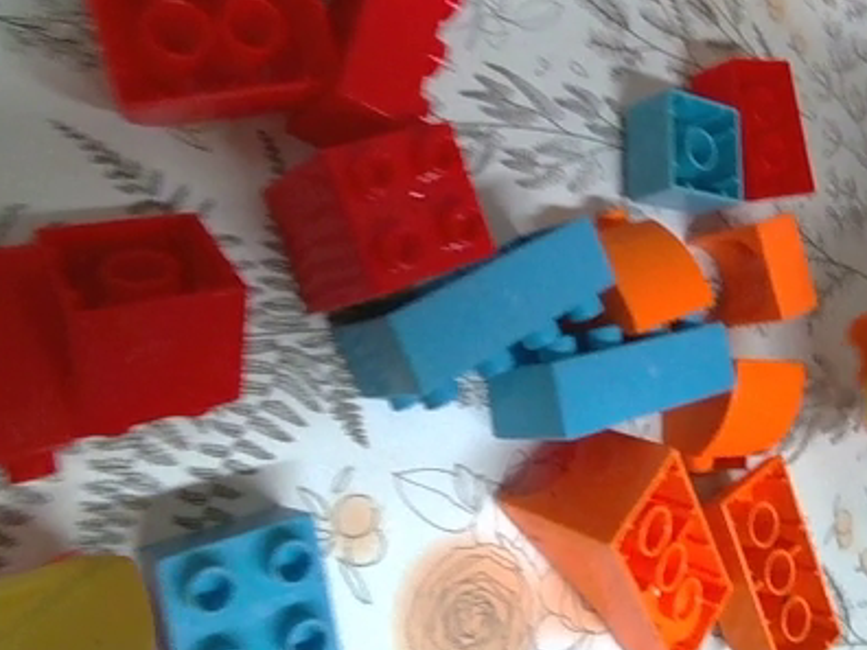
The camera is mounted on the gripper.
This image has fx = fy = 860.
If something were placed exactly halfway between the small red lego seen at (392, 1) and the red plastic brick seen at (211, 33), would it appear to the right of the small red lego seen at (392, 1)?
no
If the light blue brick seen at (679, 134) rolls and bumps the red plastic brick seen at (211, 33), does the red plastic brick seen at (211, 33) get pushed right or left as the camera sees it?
left
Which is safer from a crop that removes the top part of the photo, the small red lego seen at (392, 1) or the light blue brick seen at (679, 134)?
the light blue brick
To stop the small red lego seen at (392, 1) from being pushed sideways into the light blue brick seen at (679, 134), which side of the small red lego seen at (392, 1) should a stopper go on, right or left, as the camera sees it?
right
